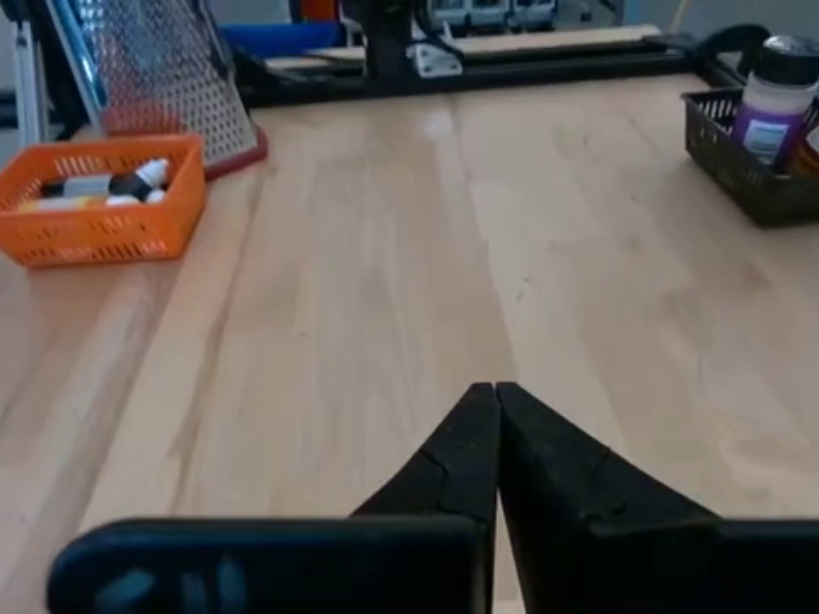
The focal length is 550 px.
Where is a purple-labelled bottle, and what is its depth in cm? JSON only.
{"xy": [782, 82], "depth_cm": 41.9}
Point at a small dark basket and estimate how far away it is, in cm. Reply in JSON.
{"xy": [782, 202], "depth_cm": 40.0}
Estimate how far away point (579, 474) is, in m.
0.067
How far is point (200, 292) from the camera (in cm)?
39.9
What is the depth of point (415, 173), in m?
0.512
